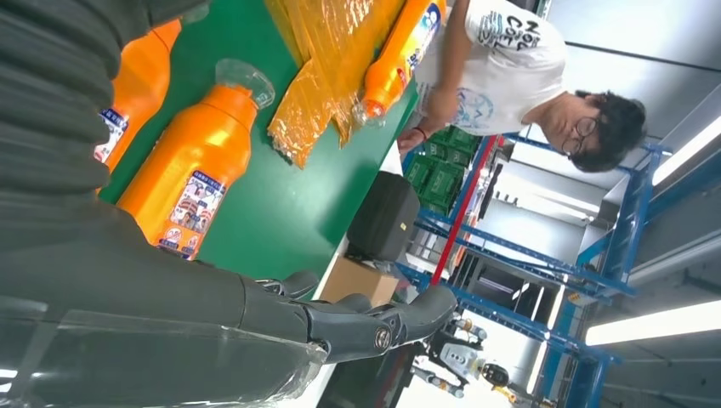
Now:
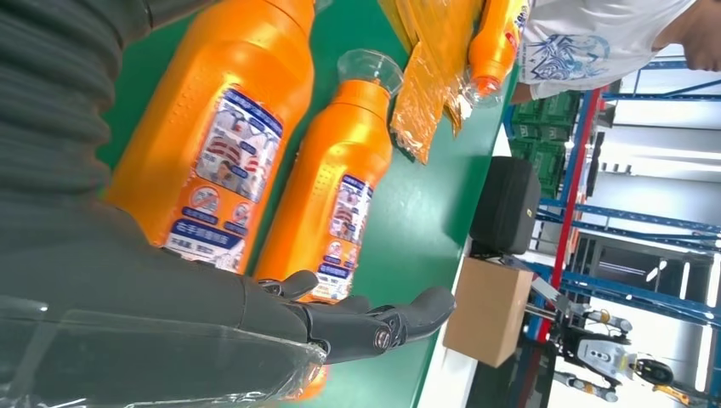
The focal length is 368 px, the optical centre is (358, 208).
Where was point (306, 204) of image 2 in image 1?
[152, 190]
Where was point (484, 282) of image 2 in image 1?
[351, 281]
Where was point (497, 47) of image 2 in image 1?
[389, 78]
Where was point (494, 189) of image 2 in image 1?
[375, 200]
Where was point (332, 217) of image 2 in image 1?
[175, 206]
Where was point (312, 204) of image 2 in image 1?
[158, 191]
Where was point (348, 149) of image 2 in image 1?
[203, 148]
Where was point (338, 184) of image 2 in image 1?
[188, 178]
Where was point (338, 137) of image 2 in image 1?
[197, 136]
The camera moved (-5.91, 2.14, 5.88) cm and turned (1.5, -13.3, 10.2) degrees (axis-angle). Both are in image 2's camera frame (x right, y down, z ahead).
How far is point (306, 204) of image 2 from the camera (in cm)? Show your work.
In image 1: (152, 190)
Lens distortion: small
Without the rotation = (152, 190) rotated by (-1.5, 13.3, -10.2) degrees = (253, 227)
Shift in x = 253 − 306 = -53 px
Pixels from centre = 253 − 358 = -105 px
Depth = (focal length × move right − pixels from centre × move ahead) / shift = (368 × (-5.91) − (-105) × 5.88) / (-53) = (-2174.88 − (-617.4)) / (-53) = -1557.48 / (-53) = 29.4 cm
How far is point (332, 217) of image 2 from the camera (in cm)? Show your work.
In image 1: (175, 206)
Lens distortion: small
Without the rotation = (175, 206) rotated by (-1.5, 13.3, -10.2) degrees = (275, 238)
Shift in x = 275 − 332 = -57 px
Pixels from centre = 275 − 358 = -83 px
Depth = (focal length × move right − pixels from centre × move ahead) / shift = (368 × (-5.91) − (-83) × 5.88) / (-57) = (-2174.88 − (-488.04)) / (-57) = -1686.84 / (-57) = 29.6 cm
